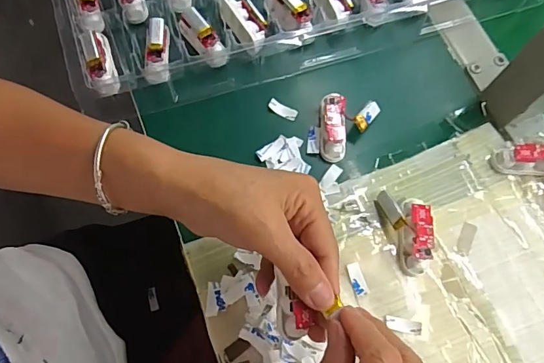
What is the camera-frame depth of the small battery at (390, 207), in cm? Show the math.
Edges: (379, 192), (401, 228)
Real size across the view ≈ 3.4 cm
Apparent size = √((401 − 379)² + (228 − 192)²) = 42 px
Focal length ≈ 430 px
Depth = focal length × real size / apparent size = 430 × 3.4 / 42 = 34.8 cm
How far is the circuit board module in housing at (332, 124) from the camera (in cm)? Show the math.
Edges: (332, 93), (332, 164)
Real size across the view ≈ 6.2 cm
Apparent size = 164 − 93 = 71 px
Depth = focal length × real size / apparent size = 430 × 6.2 / 71 = 37.5 cm
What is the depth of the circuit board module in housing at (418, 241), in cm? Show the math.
Edges: (420, 200), (412, 275)
Real size across the view ≈ 6.0 cm
Apparent size = √((420 − 412)² + (275 − 200)²) = 75 px
Depth = focal length × real size / apparent size = 430 × 6.0 / 75 = 34.4 cm
